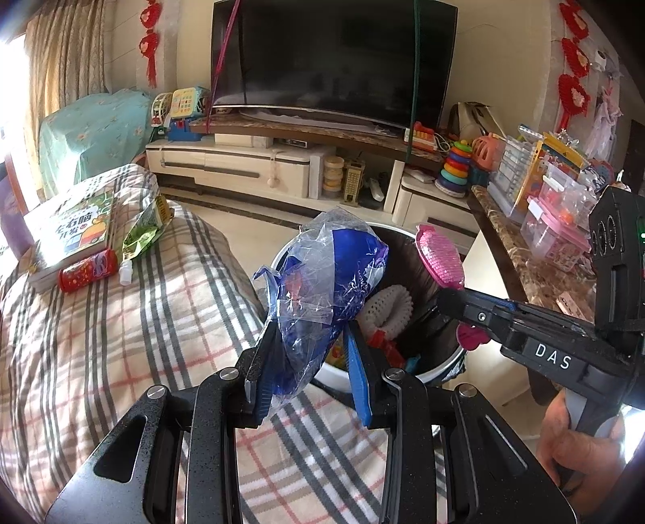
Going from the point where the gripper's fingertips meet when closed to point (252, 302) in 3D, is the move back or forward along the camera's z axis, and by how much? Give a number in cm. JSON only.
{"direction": "forward", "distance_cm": 10.9}

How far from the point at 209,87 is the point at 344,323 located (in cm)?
168.8

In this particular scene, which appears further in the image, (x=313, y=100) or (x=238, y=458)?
(x=313, y=100)

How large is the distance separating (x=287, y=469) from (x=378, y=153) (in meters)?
1.026

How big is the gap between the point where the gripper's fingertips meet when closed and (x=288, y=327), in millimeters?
30

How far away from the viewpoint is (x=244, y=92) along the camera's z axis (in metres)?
1.076

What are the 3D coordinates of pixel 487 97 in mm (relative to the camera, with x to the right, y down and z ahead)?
(897, -850, 797)

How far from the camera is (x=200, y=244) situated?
0.936ft

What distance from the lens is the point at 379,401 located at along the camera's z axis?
6.9 cm

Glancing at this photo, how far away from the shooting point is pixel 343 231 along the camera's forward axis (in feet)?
0.428

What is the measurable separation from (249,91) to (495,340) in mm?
1432

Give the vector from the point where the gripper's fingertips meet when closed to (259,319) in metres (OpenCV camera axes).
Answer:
(-0.045, 0.013, 0.084)

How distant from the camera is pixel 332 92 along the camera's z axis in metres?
0.950

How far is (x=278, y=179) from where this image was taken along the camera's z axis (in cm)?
111.0

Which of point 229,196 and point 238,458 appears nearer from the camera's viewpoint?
point 238,458

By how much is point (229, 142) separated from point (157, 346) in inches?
47.08

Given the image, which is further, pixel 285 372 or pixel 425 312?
pixel 425 312

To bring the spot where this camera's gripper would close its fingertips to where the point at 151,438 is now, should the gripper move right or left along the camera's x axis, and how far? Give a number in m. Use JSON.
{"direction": "left", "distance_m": 0.042}

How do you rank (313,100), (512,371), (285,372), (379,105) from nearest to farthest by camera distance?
1. (285,372)
2. (512,371)
3. (379,105)
4. (313,100)

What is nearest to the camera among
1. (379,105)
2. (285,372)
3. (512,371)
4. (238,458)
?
(285,372)

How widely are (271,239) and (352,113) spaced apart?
700mm

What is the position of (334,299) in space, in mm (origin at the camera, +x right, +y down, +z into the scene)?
(11, 15, 111)

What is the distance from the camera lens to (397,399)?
68 mm

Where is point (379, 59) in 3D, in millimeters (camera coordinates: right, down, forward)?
(295, -877, 755)

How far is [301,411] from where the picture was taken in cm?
15.5

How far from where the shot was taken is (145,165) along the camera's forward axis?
1.313 m

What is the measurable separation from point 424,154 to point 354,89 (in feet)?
1.429
